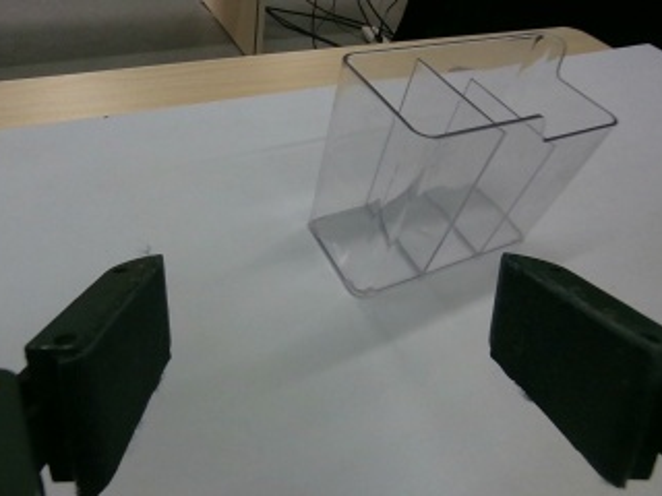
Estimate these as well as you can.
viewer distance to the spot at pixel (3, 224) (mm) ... 220
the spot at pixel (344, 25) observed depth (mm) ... 2064
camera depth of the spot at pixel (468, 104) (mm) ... 219
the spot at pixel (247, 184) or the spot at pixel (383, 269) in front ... spot at pixel (383, 269)
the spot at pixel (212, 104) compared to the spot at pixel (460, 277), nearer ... spot at pixel (460, 277)
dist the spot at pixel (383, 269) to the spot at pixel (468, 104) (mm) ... 89
